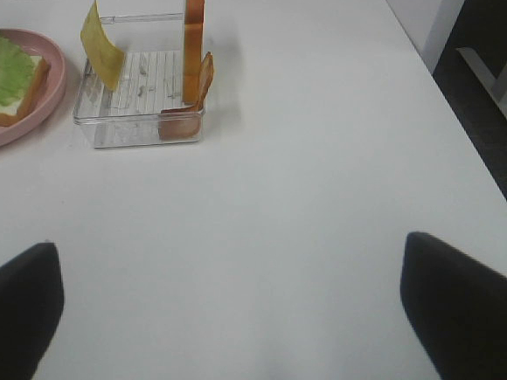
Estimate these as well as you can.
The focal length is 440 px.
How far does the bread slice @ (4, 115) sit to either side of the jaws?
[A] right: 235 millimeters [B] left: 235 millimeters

[B] left: 235 millimeters

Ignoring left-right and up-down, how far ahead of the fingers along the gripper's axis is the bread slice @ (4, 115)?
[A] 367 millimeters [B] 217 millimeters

[A] 367 millimeters

